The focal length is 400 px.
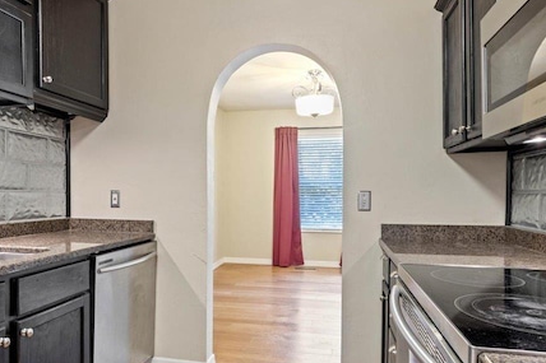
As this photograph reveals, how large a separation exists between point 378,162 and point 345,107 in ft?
1.23

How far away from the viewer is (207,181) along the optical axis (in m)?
2.56

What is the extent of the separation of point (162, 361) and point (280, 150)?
404 cm

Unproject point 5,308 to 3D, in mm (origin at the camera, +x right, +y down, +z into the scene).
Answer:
(-975, 465, 1413)

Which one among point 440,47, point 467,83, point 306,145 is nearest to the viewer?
point 467,83

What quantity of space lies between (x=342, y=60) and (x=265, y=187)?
13.1 feet

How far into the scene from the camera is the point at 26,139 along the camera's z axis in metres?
2.40

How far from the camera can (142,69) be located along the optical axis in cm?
265

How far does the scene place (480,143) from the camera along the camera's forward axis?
1756 millimetres

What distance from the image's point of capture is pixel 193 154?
2.56m

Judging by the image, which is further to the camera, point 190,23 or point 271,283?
point 271,283

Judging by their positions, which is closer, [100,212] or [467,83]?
[467,83]

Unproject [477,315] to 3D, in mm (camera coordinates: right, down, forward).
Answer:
(451, 297, 890)

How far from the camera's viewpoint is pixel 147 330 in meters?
2.45

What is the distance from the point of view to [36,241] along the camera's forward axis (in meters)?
2.09

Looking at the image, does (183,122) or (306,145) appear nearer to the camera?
(183,122)

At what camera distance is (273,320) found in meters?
3.51

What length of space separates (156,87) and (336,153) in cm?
393

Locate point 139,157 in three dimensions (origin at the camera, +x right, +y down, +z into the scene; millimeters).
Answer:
(-883, -158, 2632)

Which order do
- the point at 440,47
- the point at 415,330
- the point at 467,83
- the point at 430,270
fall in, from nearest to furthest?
the point at 415,330 → the point at 430,270 → the point at 467,83 → the point at 440,47

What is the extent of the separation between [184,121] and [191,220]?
0.64 meters

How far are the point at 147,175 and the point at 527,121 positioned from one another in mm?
2127

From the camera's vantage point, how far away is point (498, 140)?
167 cm
